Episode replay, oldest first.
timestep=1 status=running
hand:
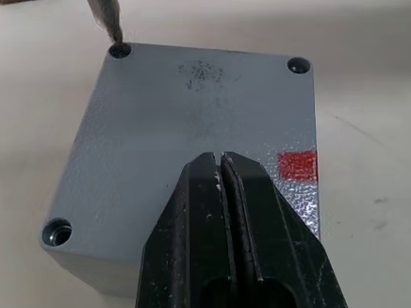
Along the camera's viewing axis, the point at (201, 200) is 8 cm out.
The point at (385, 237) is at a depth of 15 cm.
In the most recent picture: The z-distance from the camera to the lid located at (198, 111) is 11 cm.
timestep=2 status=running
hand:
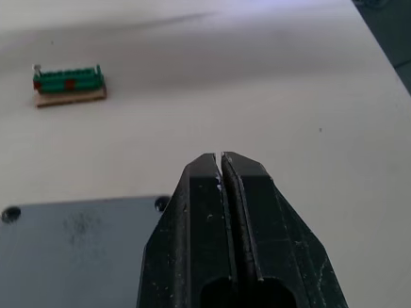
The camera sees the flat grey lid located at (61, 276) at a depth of 13 cm.
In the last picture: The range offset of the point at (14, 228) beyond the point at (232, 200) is 6 cm.
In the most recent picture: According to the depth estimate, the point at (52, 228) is 14 cm from the camera.
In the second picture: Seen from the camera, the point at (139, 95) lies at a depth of 26 cm.
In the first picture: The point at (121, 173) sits 10 cm from the camera.
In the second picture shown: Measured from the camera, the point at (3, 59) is 28 cm away.
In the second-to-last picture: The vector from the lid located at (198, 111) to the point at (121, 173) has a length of 3 cm.
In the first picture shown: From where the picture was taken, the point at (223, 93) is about 12 cm away.
